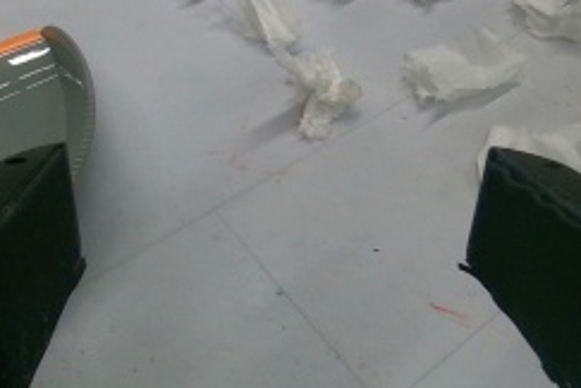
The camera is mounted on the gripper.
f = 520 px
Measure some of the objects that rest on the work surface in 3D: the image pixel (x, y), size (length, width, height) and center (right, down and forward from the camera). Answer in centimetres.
crumpled white tissue: [328, 94], [3.6, 2.9, 1.8], [1.2, -4.6, 23.0] cm

